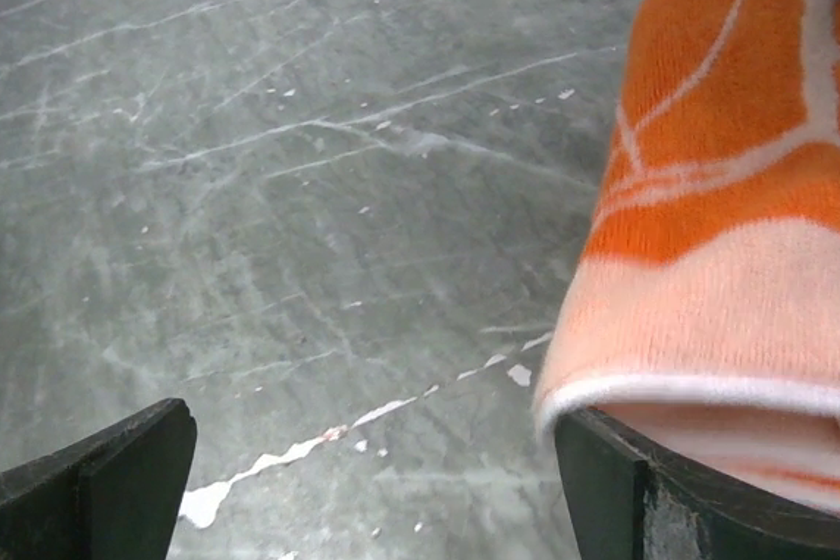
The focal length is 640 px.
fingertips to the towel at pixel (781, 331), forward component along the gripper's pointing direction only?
0.7 cm

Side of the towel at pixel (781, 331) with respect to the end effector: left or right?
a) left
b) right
b)

